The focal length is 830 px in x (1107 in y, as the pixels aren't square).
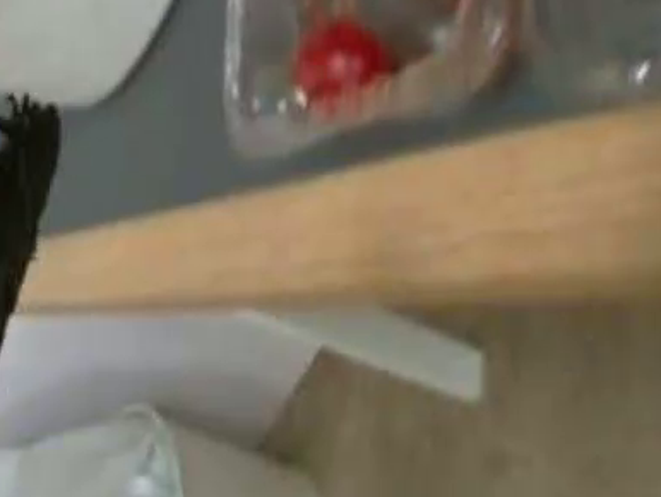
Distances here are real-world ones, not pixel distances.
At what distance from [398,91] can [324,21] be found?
0.052 m

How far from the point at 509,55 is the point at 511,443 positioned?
970 mm

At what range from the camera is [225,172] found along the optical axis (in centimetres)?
29.4

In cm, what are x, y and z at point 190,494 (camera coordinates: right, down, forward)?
(-18.8, 24.7, 116.0)

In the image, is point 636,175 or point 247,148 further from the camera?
point 247,148

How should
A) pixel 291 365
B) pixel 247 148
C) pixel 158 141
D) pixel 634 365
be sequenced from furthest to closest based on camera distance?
pixel 291 365, pixel 634 365, pixel 158 141, pixel 247 148

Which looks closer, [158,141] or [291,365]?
[158,141]

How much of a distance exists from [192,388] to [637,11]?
120.4cm

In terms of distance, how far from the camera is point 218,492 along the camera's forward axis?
3.934 feet

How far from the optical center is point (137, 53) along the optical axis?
34.9 centimetres

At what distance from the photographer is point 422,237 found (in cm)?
22.0

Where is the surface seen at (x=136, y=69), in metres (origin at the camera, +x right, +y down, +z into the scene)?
(-0.083, -0.058, 0.354)

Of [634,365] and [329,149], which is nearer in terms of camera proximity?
[329,149]

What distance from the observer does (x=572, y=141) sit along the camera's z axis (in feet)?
0.622

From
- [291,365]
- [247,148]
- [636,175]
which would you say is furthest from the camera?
[291,365]

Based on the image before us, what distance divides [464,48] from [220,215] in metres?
0.123

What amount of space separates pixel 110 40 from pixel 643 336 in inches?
32.82

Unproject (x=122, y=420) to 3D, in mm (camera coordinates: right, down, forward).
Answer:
(-294, 180, 1206)

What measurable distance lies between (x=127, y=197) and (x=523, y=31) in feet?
0.643

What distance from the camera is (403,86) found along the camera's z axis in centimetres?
19.9

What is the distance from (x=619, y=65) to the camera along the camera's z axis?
18.3cm

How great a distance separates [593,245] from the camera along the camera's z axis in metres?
0.183

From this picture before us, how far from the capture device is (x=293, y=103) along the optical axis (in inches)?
9.00
